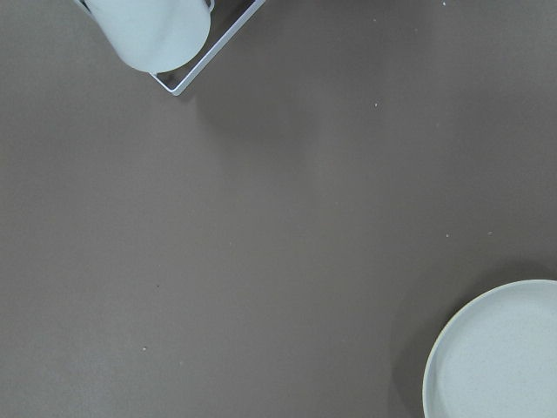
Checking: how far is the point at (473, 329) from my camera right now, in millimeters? 376 mm
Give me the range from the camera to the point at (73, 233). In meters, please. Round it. 0.39 m
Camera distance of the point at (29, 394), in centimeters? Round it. 39 cm
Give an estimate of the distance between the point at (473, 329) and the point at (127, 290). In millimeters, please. 327 mm
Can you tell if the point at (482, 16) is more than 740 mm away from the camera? no
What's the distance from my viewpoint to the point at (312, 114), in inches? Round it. 15 in
